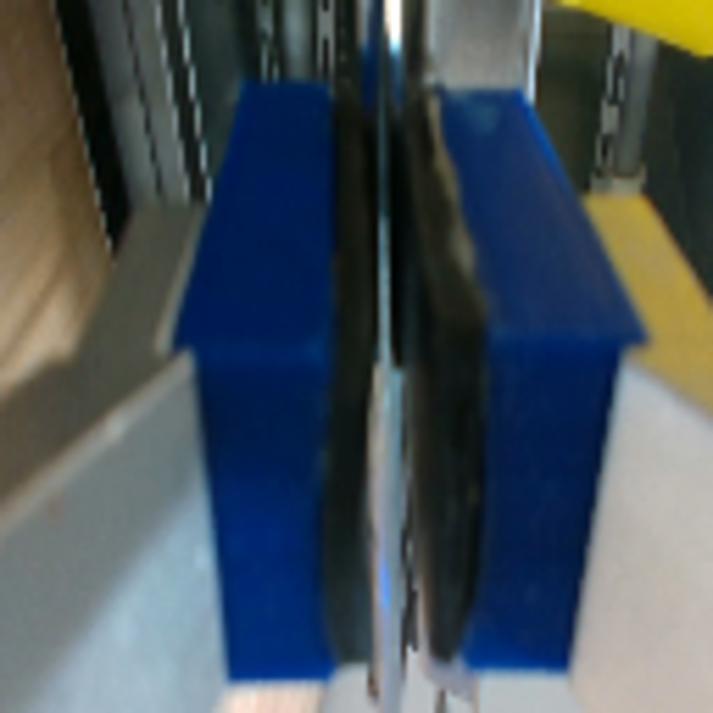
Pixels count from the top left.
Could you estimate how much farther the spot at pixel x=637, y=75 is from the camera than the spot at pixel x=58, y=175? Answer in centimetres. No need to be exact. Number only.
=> 7
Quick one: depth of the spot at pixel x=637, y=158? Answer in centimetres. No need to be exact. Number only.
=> 29
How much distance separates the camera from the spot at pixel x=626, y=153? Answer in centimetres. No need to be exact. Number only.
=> 28
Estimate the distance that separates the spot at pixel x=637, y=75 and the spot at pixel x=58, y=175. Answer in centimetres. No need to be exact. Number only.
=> 21
